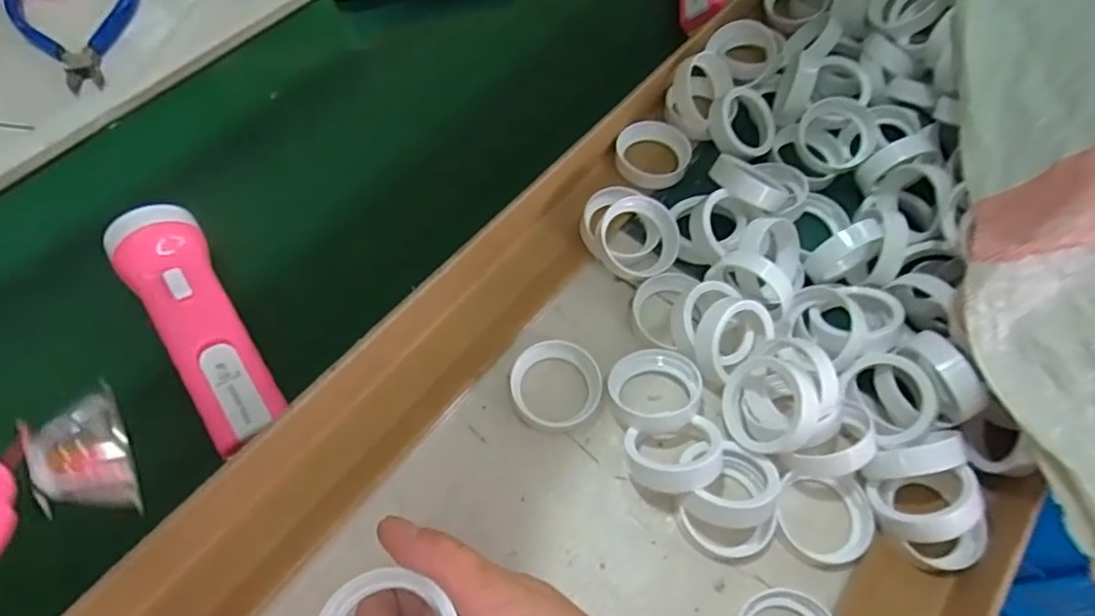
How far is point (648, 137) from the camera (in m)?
0.47
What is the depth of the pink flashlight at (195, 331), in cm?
39.1
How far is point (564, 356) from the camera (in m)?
0.39
